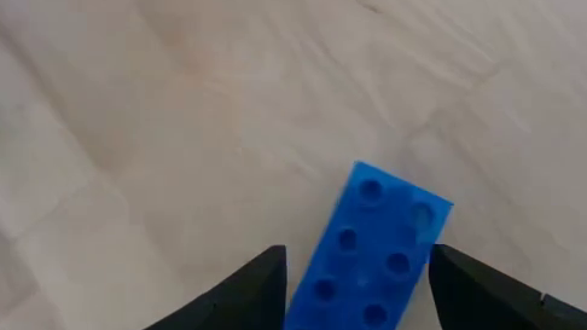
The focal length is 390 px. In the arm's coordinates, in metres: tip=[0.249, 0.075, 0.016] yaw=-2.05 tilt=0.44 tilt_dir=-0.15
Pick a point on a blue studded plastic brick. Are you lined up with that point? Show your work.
Blue studded plastic brick: pixel (382, 233)
Spot straight below the gripper: (360, 256)
Error right in the picture ≈ 0.007 m
Error up in the picture ≈ 0.007 m
Picture right, in the arm's axes = (cos(yaw), sin(yaw)) = (cos(-2.05), sin(-2.05)) = (-0.461, -0.887)
Picture up, in the arm's axes = (-sin(yaw), cos(yaw)) = (0.887, -0.461)
Move = error right · picture right + error up · picture up = 0.007 · (-0.461, -0.887) + 0.007 · (0.887, -0.461) = (0.003, -0.009) m
New position = tip + move = (0.249, 0.075) + (0.003, -0.009) = (0.252, 0.066) m
Distance to move = √(0.003² + (-0.009)²) = 0.009 m
Lined up (within 0.02 m)? 0.009 < 0.02, so yes
